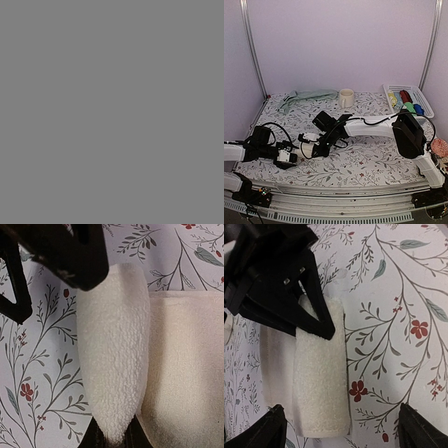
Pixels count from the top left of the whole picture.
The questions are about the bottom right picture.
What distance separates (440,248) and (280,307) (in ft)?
0.506

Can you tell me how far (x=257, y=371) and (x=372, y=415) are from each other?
225 mm

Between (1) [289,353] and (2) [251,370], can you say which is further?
(2) [251,370]

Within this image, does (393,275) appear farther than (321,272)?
No

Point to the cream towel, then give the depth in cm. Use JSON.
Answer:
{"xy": [321, 392], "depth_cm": 12.0}

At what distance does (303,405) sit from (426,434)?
9.0 centimetres

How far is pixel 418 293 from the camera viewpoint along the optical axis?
0.407 ft

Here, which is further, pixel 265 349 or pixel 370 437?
pixel 265 349

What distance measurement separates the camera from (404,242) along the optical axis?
141mm

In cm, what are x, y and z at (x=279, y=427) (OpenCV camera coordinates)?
(-3.6, 5.8, 8.5)

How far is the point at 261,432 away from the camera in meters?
0.063

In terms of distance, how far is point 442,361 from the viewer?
10.2 centimetres

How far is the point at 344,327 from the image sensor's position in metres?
0.162

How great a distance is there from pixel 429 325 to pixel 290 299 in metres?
0.110

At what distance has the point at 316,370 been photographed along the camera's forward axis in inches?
4.96

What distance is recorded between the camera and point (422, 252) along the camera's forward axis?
0.127m

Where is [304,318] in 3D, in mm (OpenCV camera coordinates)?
(-24, -14, 121)

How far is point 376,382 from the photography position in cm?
13.1

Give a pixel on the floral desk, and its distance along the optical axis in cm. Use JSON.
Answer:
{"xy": [417, 294], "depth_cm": 12.4}
